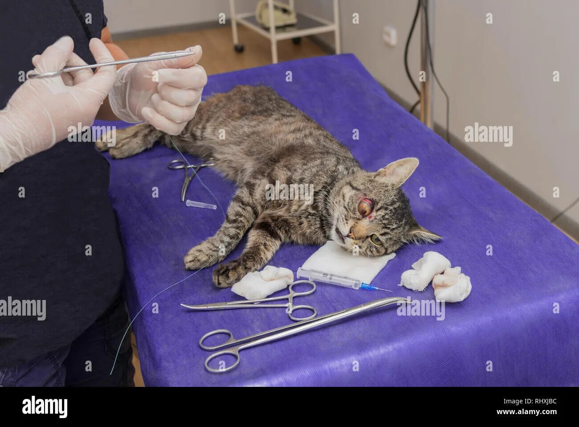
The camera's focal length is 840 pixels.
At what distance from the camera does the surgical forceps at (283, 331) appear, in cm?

89.8 centimetres

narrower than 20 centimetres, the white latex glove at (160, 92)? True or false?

True

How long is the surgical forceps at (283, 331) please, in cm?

22.8 centimetres

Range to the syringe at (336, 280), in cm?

97.7 centimetres

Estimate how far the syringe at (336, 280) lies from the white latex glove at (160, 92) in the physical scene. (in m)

0.295 metres

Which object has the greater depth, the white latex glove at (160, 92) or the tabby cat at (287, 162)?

The tabby cat

